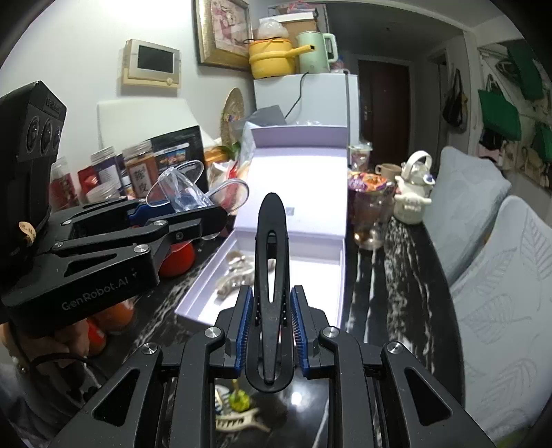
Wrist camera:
[request] How far back from the lens is pixel x=224, y=60? I need it in meters. Answer in JSON.
[reply] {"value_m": 0.669}
[request] Work out how far pixel x=395, y=77 is from the camera's viewpoint. I need it in meters. Answer in JSON.
[reply] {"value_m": 2.321}
[request] Identify the one closer to the camera: pixel x=100, y=256 or pixel x=364, y=96. Answer in JSON.
[reply] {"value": "pixel x=100, y=256"}
[request] Please determine how far apart pixel x=214, y=225 and pixel x=370, y=176 are. I need it in meters. Answer in JSON.
[reply] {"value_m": 0.502}
[request] Which is further into the scene, pixel x=370, y=176 or pixel x=214, y=225? Answer in JSON.
[reply] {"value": "pixel x=370, y=176"}
[request] the depth at pixel x=409, y=123? I need it in meters. Answer in JSON.
[reply] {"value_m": 2.677}
